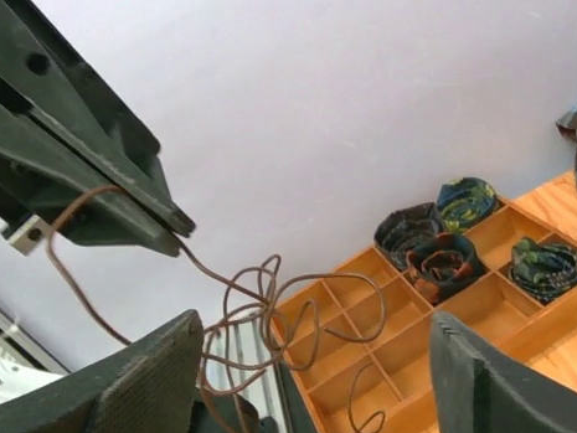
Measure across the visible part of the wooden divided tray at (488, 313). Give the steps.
Physical size: about 34.1 cm
Edge pixels: (304, 400), (557, 231)
Size in the image = sqrt((557 - 304)^2 + (400 - 231)^2) = 304 px
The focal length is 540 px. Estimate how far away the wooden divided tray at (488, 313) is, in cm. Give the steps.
Distance from the camera = focal length * physical size / size in the image = 540 * 34.1 / 304 = 60.6 cm
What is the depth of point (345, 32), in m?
0.64
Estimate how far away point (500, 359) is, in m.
0.11
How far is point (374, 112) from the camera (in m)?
0.69
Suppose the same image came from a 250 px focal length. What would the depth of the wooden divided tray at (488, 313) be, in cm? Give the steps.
Distance from the camera = focal length * physical size / size in the image = 250 * 34.1 / 304 = 28.0 cm
